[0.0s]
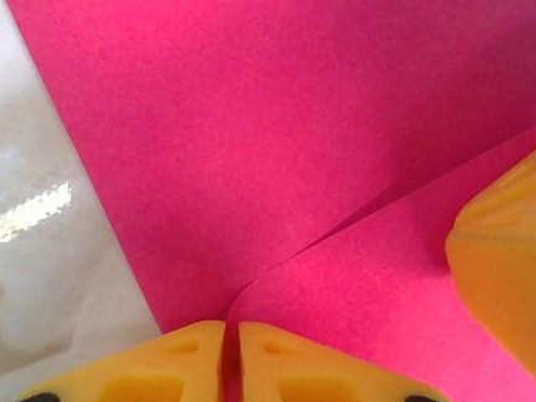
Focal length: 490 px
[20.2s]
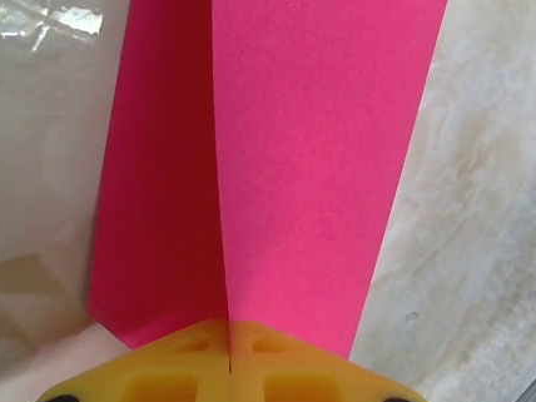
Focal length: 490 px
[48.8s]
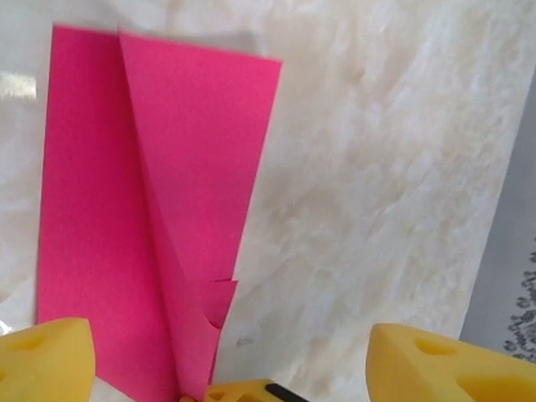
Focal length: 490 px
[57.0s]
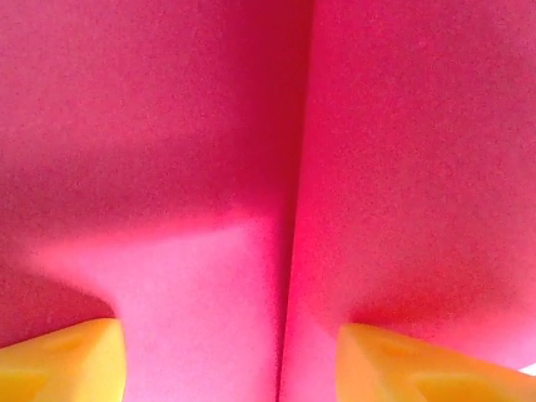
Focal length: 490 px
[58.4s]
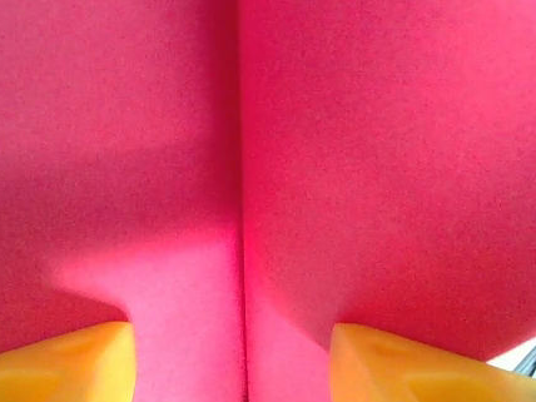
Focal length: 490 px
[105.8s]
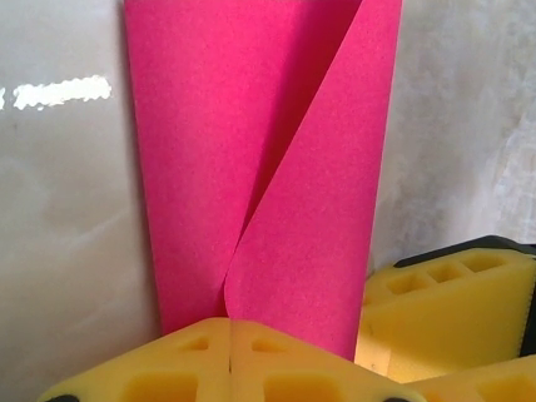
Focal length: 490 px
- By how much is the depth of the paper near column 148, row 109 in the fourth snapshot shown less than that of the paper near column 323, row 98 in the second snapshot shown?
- 41 millimeters.
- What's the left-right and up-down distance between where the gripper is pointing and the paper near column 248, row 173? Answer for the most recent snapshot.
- Right: 3 millimeters / up: 29 millimeters.
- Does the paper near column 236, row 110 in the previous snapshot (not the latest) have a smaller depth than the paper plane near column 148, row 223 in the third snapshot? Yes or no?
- Yes.
